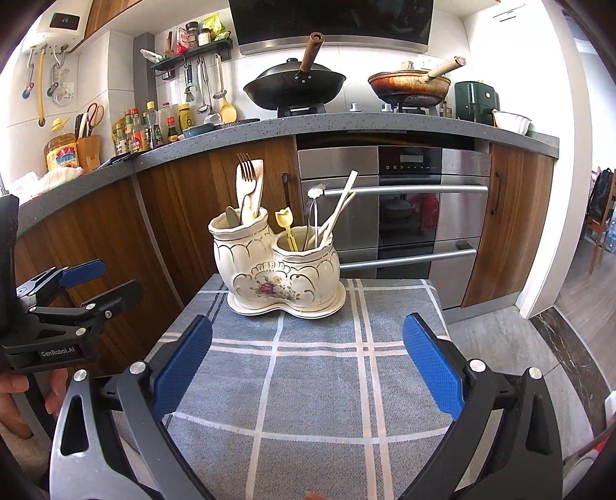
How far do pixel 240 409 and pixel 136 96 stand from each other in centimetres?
134.7

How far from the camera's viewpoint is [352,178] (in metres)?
0.272

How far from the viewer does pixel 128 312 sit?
1.579ft

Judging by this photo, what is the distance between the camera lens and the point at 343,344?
0.293m

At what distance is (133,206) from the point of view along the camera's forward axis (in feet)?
1.757

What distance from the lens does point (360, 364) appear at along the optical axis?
0.860 feet

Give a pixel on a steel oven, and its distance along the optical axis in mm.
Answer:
(404,215), 618 mm

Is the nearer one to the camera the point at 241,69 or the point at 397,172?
the point at 397,172

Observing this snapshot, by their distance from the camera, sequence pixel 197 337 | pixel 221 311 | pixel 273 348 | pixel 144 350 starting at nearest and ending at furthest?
pixel 197 337 → pixel 273 348 → pixel 221 311 → pixel 144 350

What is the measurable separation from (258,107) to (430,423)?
3.926 ft

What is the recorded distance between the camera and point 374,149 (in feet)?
1.743

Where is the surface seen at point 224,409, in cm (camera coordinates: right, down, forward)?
(-9.3, 18.1, 21.7)

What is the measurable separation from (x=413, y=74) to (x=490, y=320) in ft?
3.480

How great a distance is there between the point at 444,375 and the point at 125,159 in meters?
0.710

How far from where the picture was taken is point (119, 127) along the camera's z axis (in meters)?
0.676

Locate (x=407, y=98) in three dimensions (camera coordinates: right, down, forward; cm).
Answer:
(35.4, -53.2, 63.8)

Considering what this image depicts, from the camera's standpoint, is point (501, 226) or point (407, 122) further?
point (501, 226)

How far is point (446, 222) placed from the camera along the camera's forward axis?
625 millimetres
